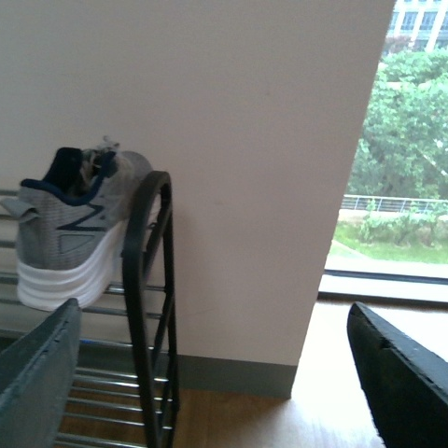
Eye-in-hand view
Would the fingertips overshoot the grey knit sneaker at <73, 234> if the gripper advanced 4 in? Return JSON. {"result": false}
Quick check: is the end effector to the right of the grey knit sneaker at <73, 234>? Return JSON. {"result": true}
Spatially speaking, is the shoe rack at <135, 299> on the right-hand side of the gripper? Return JSON. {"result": false}
